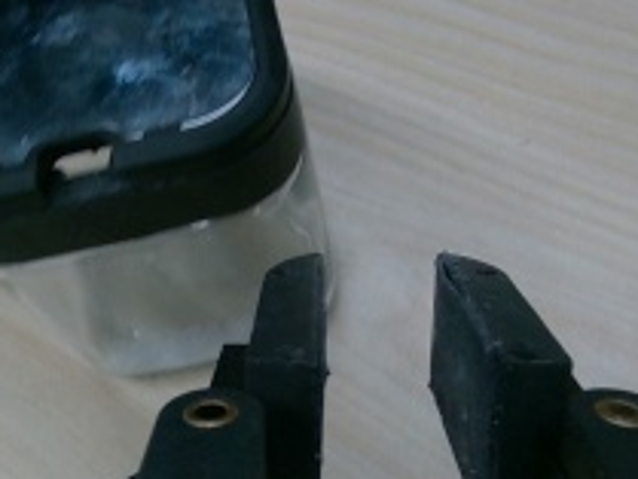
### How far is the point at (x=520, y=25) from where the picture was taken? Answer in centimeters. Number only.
23.3

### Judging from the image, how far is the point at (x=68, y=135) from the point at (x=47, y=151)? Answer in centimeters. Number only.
0.4

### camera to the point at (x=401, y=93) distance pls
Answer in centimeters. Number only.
22.4

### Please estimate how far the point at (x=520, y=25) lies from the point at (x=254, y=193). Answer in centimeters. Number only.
16.0

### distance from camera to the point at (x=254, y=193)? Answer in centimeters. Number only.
11.2

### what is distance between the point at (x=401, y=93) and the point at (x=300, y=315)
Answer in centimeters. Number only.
15.4

